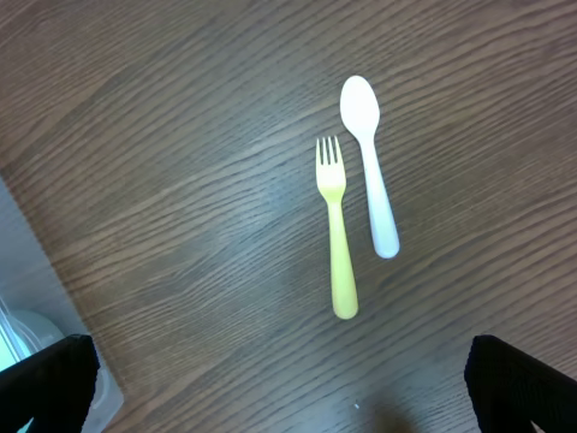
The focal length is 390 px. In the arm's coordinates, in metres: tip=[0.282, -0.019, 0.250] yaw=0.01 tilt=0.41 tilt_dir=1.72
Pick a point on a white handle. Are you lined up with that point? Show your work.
White handle: pixel (381, 215)
Going straight down, the gripper lands at: (295, 247)
Offset right in the image ≈ 0.076 m
Offset up in the image ≈ 0.030 m
Image right, in the arm's axes = (cos(yaw), sin(yaw)) = (cos(0.01), sin(0.01)) = (1.000, 0.010)
Image up, in the arm's axes = (-sin(yaw), cos(yaw)) = (-0.010, 1.000)
Move = offset right × image right + offset up × image up = 0.076 × (1.000, 0.010) + 0.030 × (-0.010, 1.000) = (0.076, 0.031) m
Target = tip + move = (0.282, -0.019) + (0.076, 0.031) = (0.358, 0.012) m
Length of the move = √(0.076² + 0.031²) = 0.082 m
Lined up (within 0.02 m)? 0.082 ≥ 0.02, so no
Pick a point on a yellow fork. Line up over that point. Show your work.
Yellow fork: pixel (331, 172)
Going straight down, the gripper lands at: (295, 247)
Offset right in the image ≈ 0.032 m
Offset up in the image ≈ 0.068 m
Image right, in the arm's axes = (cos(yaw), sin(yaw)) = (cos(0.01), sin(0.01)) = (1.000, 0.010)
Image up, in the arm's axes = (-sin(yaw), cos(yaw)) = (-0.010, 1.000)
Move = offset right × image right + offset up × image up = 0.032 × (1.000, 0.010) + 0.068 × (-0.010, 1.000) = (0.031, 0.068) m
Target = tip + move = (0.282, -0.019) + (0.031, 0.068) = (0.313, 0.049) m
Length of the move = √(0.031² + 0.068²) = 0.075 m
Lined up already (within 0.02 m)? 0.075 ≥ 0.02, so no
